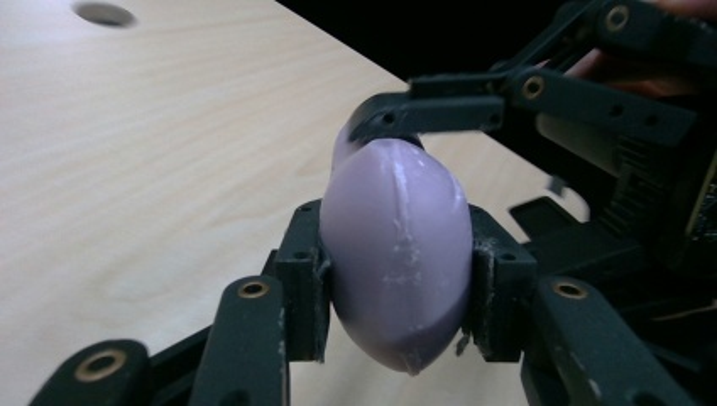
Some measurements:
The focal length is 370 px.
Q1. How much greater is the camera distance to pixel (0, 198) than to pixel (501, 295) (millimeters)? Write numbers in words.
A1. one hundred twenty-five millimetres

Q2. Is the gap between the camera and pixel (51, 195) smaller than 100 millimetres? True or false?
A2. false

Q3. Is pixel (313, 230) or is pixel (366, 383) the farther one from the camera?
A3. pixel (366, 383)

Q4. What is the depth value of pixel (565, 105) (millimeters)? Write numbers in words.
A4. ninety-eight millimetres

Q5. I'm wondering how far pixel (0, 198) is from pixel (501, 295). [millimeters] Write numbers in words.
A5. two hundred sixty millimetres

